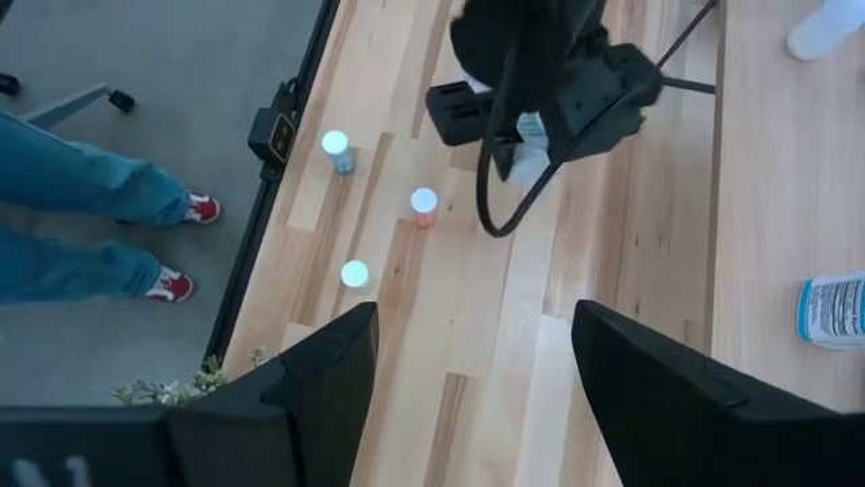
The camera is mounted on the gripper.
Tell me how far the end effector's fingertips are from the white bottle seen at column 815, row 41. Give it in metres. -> It measures 0.444 m.
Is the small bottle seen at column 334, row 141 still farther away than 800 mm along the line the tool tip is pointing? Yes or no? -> No
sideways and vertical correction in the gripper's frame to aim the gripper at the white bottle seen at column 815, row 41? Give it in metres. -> It's 0.308 m to the right and 0.090 m up.
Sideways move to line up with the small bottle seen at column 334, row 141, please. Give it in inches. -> Something like 4.6 in to the left.
